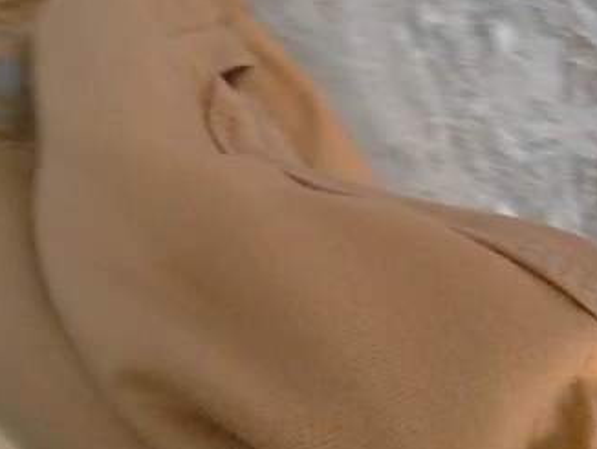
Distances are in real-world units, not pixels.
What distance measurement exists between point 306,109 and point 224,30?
5.3 cm

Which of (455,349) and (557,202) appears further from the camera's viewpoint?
(557,202)

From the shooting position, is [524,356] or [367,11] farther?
[367,11]

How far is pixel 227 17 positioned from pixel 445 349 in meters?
0.264

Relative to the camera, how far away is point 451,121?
0.393m

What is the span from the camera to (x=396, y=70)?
1.241 feet

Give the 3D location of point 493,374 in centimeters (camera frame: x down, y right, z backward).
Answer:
(1.6, 2.1, -7.6)

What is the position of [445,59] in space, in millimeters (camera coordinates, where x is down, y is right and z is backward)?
(-90, 81, -394)

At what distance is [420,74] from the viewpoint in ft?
1.263

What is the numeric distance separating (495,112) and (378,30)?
8.6 centimetres

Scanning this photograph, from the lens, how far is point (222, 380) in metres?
0.074

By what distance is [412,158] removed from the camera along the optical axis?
14.96 inches

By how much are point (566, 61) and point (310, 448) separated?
420 millimetres

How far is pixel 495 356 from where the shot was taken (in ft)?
0.253

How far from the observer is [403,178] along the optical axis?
0.376 m

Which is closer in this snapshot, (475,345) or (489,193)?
(475,345)

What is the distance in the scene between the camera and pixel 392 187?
1.224ft

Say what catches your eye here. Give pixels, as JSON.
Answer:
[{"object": "cloth", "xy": [279, 314]}]
